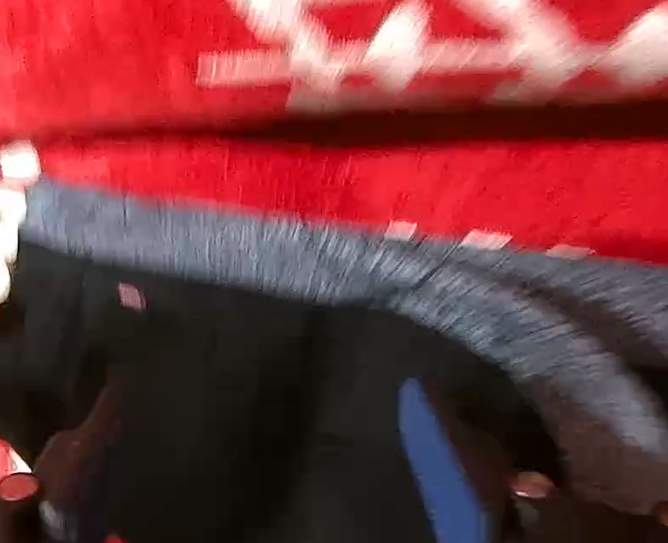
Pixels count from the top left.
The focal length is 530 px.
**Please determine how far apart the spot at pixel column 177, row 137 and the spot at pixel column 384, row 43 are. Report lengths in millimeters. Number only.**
187

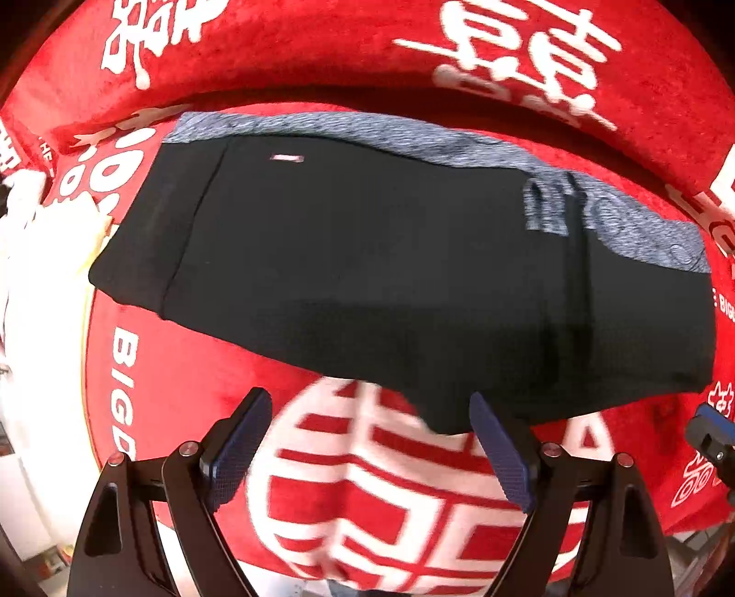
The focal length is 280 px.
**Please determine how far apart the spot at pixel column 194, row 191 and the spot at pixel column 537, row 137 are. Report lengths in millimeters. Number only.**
325

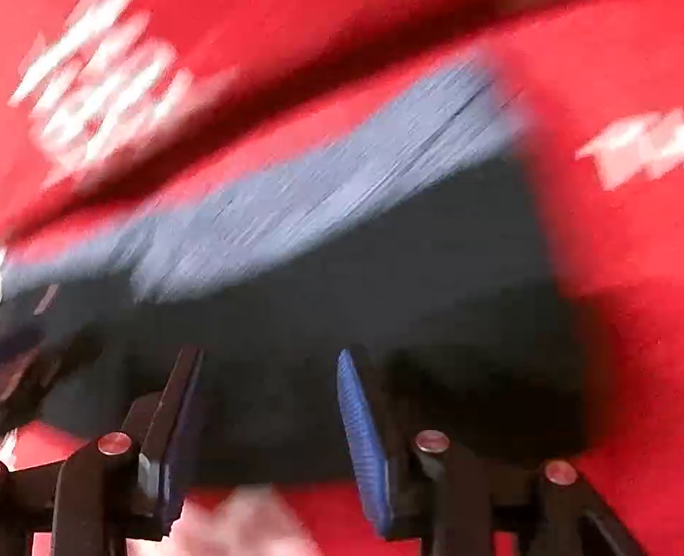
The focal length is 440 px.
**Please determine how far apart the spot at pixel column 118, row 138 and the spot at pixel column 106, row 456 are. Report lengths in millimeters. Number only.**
269

